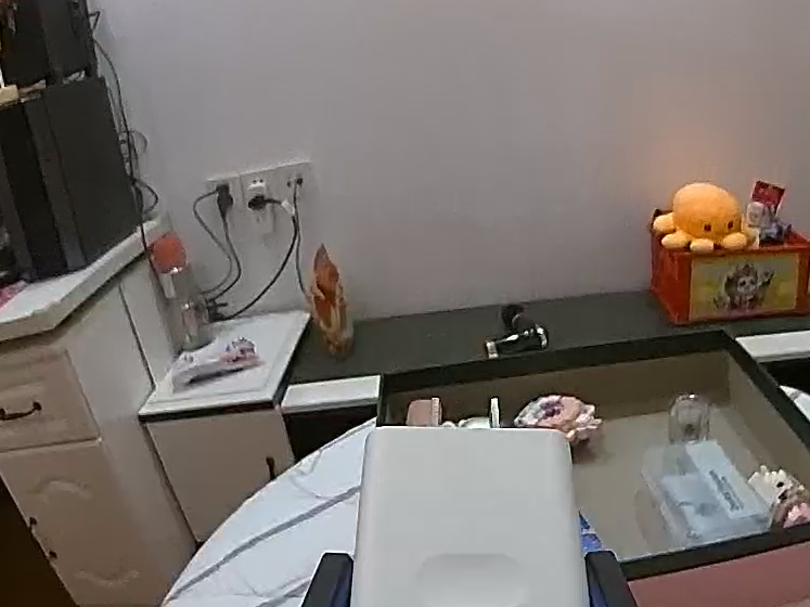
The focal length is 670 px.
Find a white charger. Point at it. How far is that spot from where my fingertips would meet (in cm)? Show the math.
Where the fingertips would meet: pixel (458, 572), depth ≈ 13.1 cm
White charger: pixel (467, 582), depth ≈ 10.4 cm
Forward = object depth − fingertip depth = 10.4 − 13.1 = -2.7 cm
Right of the fingertips ≈ 0.2 cm
Down from the fingertips ≈ -0.6 cm
Straight-line distance = √(forward² + right² + down²) = √((-2.7)² + 0.2² + (-0.6)²) = 2.8 cm
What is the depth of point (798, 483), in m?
0.371
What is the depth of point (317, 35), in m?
1.235
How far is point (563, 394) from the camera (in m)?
0.525
